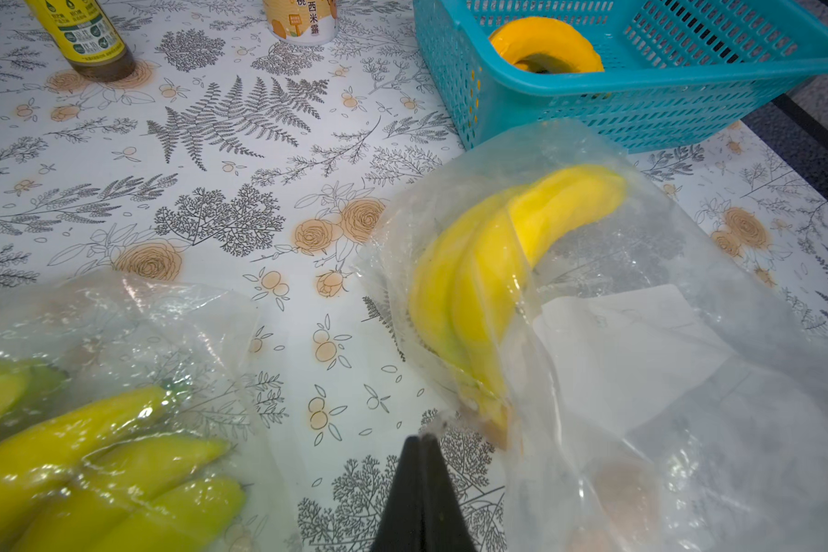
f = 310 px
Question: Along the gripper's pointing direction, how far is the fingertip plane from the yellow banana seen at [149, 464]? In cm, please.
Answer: 2.3 centimetres

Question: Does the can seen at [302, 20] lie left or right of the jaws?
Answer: left

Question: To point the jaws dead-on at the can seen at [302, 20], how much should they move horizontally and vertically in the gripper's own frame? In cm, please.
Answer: 11.2 centimetres left, 15.9 centimetres up

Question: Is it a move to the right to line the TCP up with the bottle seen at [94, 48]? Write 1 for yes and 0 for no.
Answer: 0

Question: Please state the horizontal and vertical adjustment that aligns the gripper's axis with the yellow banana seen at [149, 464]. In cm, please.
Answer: 11.6 centimetres left, 4.2 centimetres down

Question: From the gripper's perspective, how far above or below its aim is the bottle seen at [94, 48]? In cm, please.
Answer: 12.6 centimetres up

